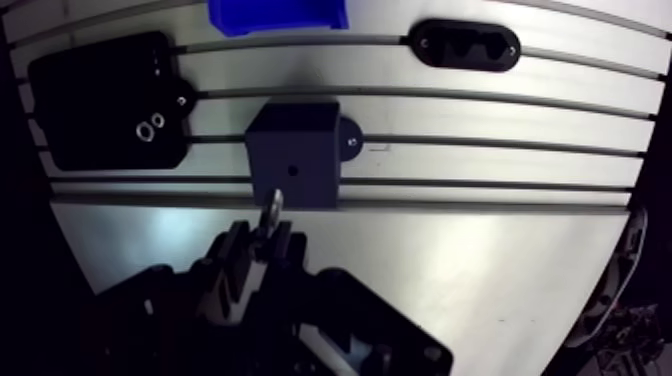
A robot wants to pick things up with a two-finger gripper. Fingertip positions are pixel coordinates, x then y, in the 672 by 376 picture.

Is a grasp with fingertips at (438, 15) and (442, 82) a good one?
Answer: Yes

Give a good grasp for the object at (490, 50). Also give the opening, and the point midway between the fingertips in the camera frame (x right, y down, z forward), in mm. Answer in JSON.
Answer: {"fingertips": [[426, 41], [518, 61]], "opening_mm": 89, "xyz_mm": [125, -130, 304]}

